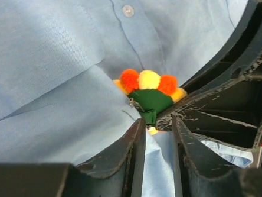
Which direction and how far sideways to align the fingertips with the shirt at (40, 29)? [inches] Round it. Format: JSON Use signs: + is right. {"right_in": -3}
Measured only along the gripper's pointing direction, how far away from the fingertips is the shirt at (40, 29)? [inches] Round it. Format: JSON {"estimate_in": 2}
